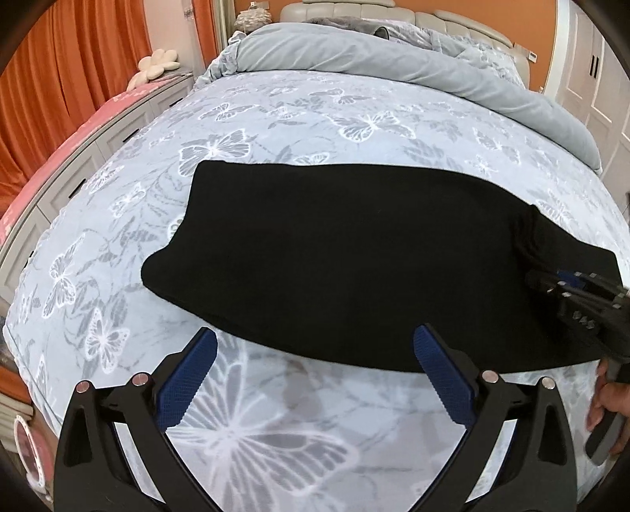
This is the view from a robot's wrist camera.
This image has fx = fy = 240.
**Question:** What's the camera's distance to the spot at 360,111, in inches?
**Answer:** ~16.5 inches

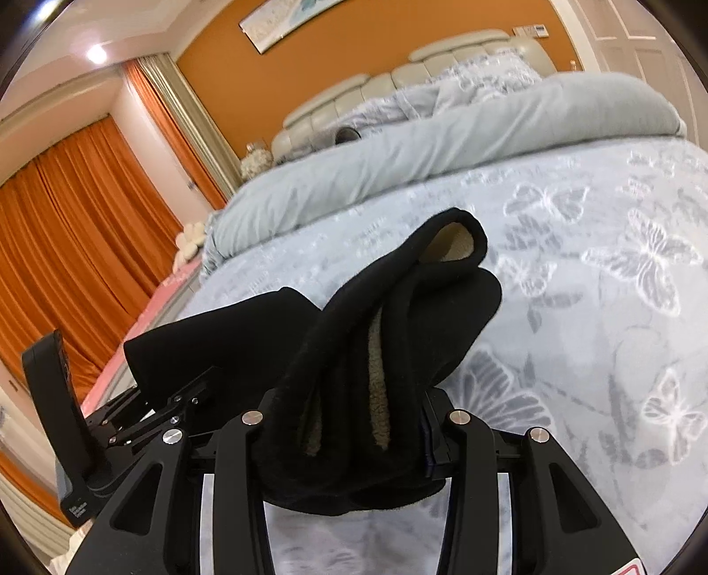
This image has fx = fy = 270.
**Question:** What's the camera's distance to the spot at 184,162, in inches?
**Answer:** ~61.4 inches

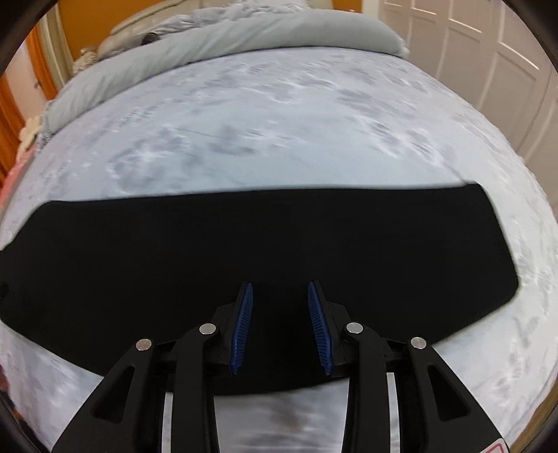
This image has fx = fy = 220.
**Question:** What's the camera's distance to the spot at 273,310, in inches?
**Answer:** ~5.4 inches

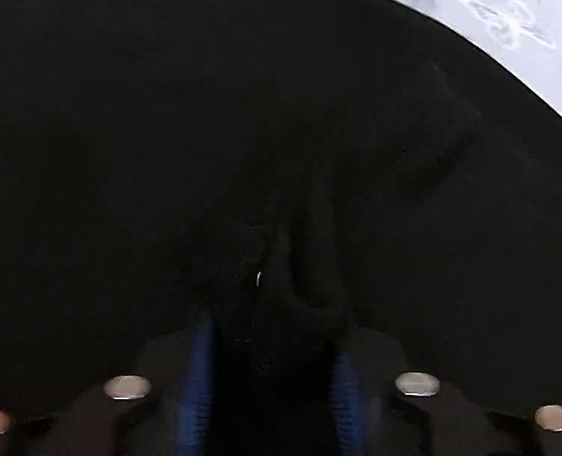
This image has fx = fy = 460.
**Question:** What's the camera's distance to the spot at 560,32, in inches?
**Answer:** ~10.4 inches

